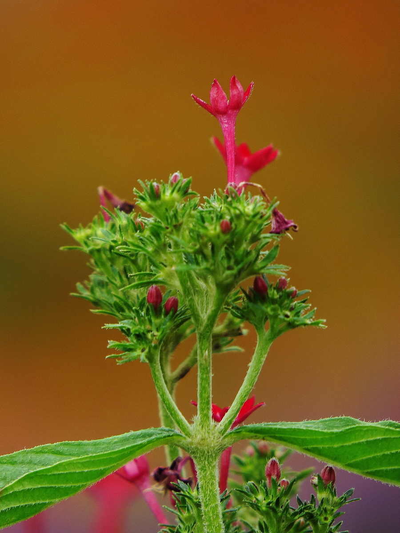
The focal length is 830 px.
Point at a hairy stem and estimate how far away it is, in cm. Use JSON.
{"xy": [249, 378], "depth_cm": 17.2}
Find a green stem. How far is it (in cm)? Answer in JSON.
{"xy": [207, 362], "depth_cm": 17.0}
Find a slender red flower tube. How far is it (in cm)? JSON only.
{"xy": [226, 115], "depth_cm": 19.1}
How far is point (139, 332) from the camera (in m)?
0.170
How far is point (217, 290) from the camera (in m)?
0.166
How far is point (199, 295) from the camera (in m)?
0.172
